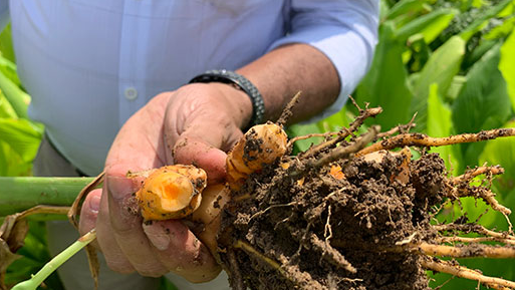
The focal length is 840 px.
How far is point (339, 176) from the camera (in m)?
0.68
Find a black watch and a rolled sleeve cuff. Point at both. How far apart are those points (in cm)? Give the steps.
Black watch: pixel (239, 85), depth ≈ 79.2 cm
Rolled sleeve cuff: pixel (338, 54), depth ≈ 88.3 cm
Difference in the image plane ≈ 11.4 cm
Depth difference = 88.3 − 79.2 = 9.1 cm
Total distance = √(difference in the image plane² + depth difference²) = √(11.4² + 9.1²) = 14.6 cm
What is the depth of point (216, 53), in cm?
86.4
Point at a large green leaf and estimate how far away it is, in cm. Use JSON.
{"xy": [482, 102], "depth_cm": 120.4}
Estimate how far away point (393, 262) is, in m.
0.67
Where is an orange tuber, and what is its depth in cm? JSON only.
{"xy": [171, 192], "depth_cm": 67.0}
